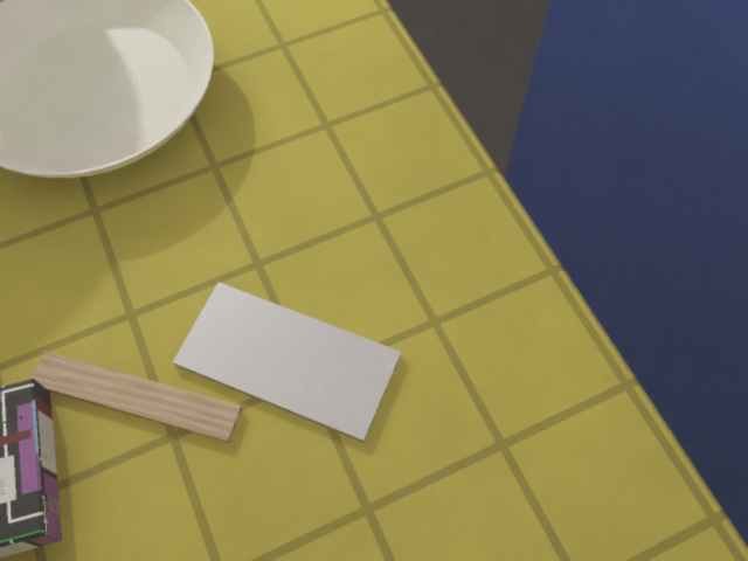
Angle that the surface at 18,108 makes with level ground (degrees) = 0
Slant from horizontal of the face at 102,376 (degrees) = 0
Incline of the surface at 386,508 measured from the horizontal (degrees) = 0
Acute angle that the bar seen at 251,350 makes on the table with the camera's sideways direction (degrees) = 22
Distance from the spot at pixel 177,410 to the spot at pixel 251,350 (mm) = 33
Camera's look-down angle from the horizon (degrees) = 63
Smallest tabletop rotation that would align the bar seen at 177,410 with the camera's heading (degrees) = 73
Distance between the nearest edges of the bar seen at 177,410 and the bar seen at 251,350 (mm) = 5
